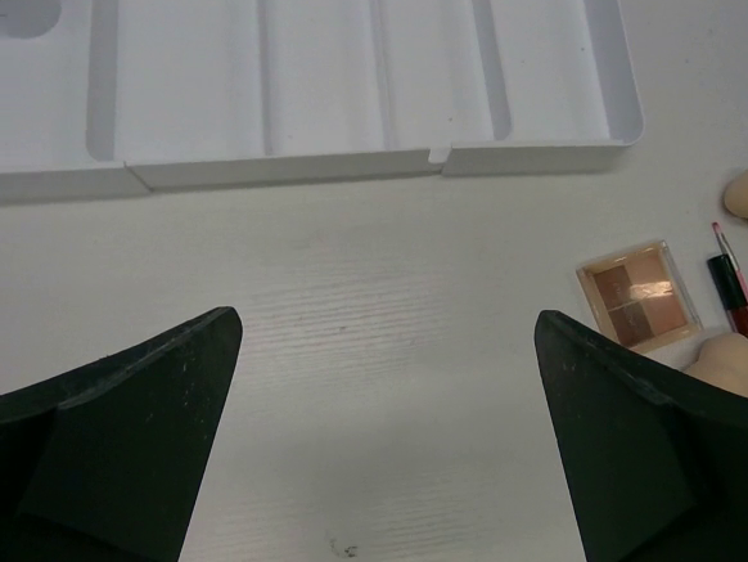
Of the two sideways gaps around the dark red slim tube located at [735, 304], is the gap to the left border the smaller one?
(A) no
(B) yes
A
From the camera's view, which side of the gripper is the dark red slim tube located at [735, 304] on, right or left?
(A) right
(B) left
A
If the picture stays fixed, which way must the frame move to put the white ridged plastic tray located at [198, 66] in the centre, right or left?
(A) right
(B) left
B
